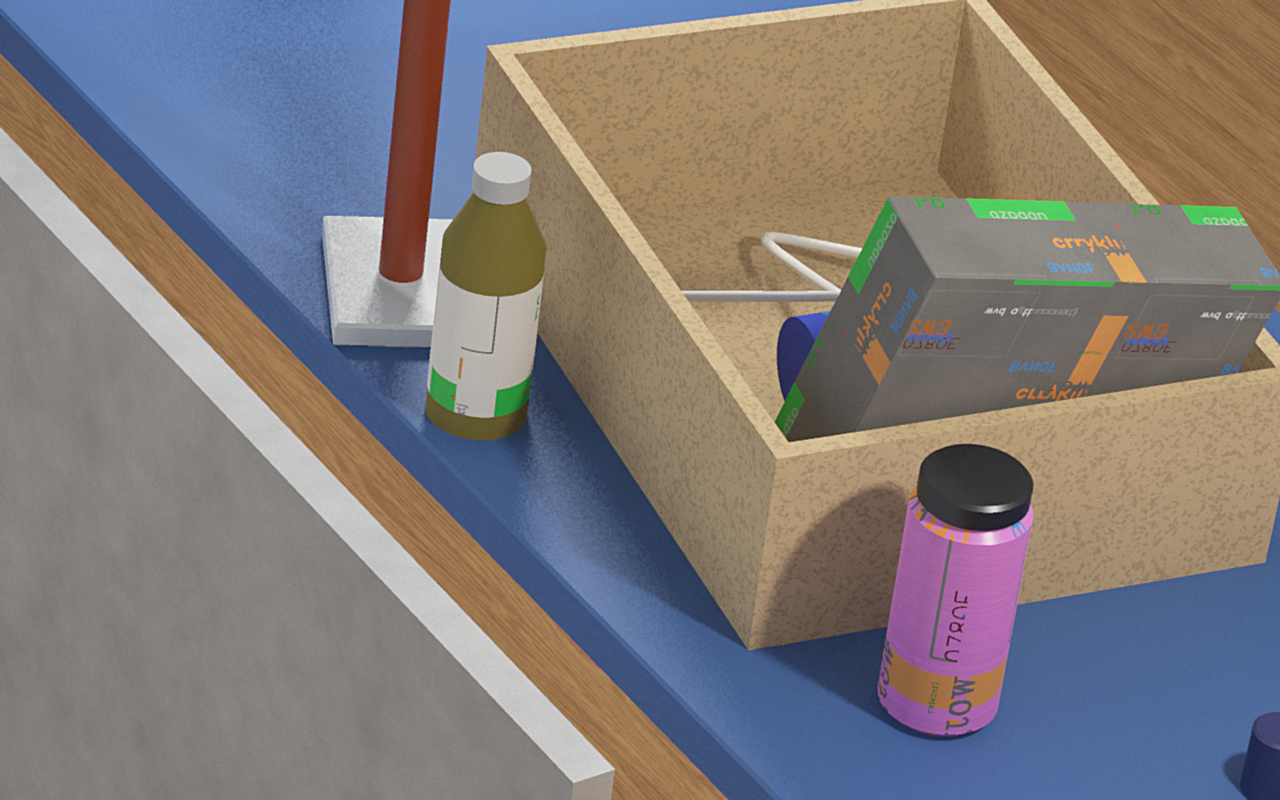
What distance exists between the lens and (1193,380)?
270.8 centimetres

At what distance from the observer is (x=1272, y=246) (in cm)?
479.4

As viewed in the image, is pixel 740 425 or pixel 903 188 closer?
pixel 740 425

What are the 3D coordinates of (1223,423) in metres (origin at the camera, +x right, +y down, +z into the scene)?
(0.301, 0.012, 2.718)

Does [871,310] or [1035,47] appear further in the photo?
[1035,47]

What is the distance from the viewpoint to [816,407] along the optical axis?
2.680 m

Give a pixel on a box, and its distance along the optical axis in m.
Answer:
(1028,309), 2.630 m

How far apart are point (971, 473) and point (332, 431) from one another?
6.135 feet

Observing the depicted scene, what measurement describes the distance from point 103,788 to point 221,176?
567 mm

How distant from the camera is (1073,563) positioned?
273.4 centimetres

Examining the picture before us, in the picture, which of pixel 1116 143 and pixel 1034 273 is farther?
pixel 1116 143

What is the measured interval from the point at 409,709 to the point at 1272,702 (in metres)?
0.623

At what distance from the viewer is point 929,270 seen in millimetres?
2591

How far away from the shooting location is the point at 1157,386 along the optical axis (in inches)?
106.28

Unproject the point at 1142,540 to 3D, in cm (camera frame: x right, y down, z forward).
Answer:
(26.1, 7.3, 274.4)

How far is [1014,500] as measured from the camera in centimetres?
256.1

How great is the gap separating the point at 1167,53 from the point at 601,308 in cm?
233.5

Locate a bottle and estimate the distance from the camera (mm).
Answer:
(487,306), 2756 mm

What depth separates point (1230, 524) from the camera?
2763mm
